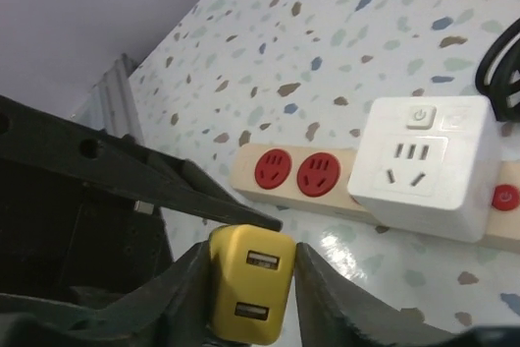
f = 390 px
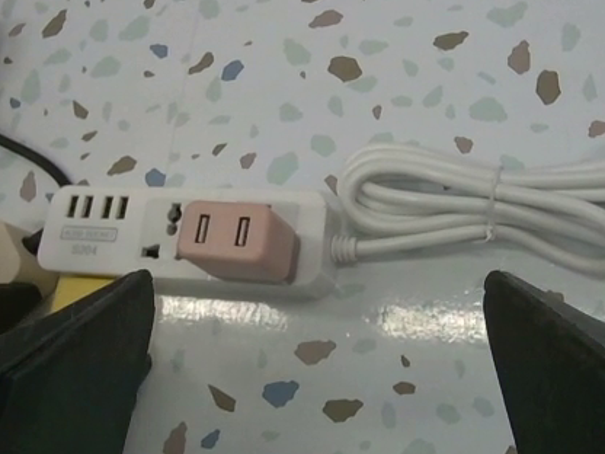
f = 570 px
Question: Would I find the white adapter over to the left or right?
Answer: left

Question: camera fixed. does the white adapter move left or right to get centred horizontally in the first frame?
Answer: left

